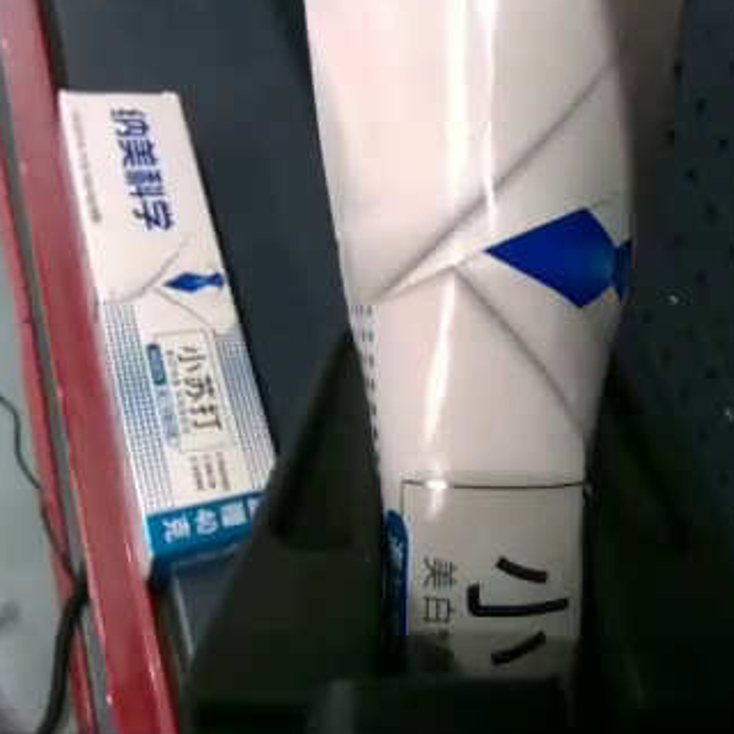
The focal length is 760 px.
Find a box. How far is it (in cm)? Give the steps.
Pixel: (186, 400)
Edge pixels: (102, 336), (235, 311)
Apparent size = √((235 − 102)² + (336 − 311)²) = 135 px
Real size ≈ 5.6 cm
Distance = focal length × real size / apparent size = 760 × 5.6 / 135 = 31.5 cm
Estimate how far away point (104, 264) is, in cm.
32.6
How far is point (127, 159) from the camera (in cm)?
35.4
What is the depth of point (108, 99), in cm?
36.4
